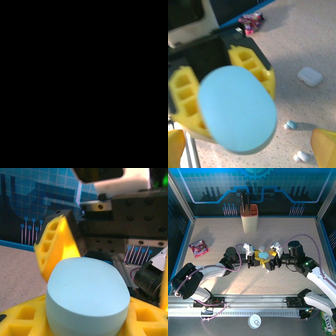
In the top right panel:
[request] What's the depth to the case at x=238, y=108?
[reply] Around 3.1 inches.
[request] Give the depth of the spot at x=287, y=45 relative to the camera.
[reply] Around 19.1 inches.
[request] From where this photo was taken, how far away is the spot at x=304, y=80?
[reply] Around 14.5 inches.
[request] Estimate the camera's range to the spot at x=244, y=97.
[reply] Around 3.2 inches.
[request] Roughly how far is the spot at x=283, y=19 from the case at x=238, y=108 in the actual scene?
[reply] Around 23.5 inches.
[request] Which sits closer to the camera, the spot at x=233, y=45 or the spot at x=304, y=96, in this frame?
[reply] The spot at x=233, y=45.
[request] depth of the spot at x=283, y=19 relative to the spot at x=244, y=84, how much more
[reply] Around 19.6 inches.
